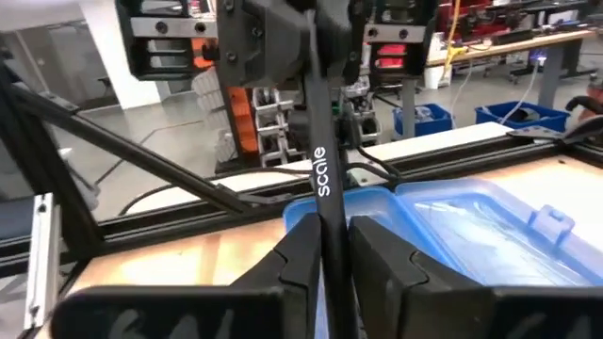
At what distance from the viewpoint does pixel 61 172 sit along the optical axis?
376 mm

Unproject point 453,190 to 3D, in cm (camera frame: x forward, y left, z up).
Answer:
(41.3, -20.3, -2.6)

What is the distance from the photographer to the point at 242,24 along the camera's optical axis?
134 mm

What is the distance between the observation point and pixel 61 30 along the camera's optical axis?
4.46 metres

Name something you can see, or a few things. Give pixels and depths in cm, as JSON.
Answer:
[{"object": "black pen", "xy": [320, 174], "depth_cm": 10.2}]

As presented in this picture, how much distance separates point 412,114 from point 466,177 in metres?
2.13

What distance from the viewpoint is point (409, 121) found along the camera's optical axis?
2.46 metres

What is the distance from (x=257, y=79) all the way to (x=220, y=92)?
2280 millimetres

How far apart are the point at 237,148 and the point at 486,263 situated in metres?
2.20

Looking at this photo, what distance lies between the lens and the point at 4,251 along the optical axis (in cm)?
44.0

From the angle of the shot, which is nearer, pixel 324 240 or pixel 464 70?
pixel 324 240

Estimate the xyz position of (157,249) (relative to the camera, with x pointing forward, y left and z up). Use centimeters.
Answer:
(41.7, 20.0, -10.7)

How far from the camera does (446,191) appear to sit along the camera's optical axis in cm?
41.2

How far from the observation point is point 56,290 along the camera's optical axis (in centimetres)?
35.3

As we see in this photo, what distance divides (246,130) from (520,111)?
7.029 feet

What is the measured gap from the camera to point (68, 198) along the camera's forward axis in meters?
0.38

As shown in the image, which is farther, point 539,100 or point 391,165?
point 539,100

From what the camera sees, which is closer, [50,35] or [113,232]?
[113,232]
